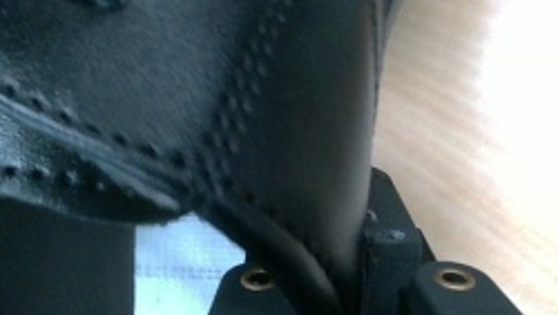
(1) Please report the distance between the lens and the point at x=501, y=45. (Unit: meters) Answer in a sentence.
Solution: Measured from the camera, the point at x=501, y=45 is 0.19m away.
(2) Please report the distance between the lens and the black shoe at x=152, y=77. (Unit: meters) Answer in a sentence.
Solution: Measured from the camera, the black shoe at x=152, y=77 is 0.06m away.
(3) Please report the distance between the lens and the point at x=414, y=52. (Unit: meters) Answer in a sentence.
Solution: Measured from the camera, the point at x=414, y=52 is 0.21m away.
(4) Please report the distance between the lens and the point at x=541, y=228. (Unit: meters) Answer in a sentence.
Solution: Measured from the camera, the point at x=541, y=228 is 0.18m away.
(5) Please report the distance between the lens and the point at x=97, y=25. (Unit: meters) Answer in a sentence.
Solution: Measured from the camera, the point at x=97, y=25 is 0.07m away.
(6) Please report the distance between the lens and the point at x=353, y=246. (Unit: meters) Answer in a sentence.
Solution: Measured from the camera, the point at x=353, y=246 is 0.08m away.
